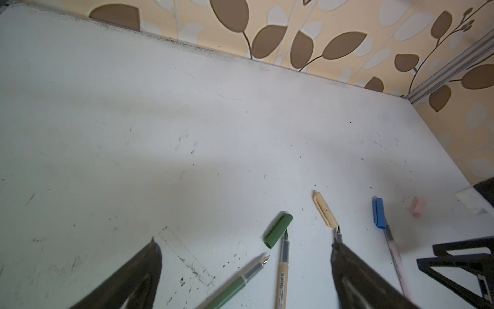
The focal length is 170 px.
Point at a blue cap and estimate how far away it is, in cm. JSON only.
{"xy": [378, 206], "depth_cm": 33.7}
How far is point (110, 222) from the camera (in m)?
0.204
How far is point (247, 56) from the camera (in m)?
0.482
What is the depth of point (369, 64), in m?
0.554
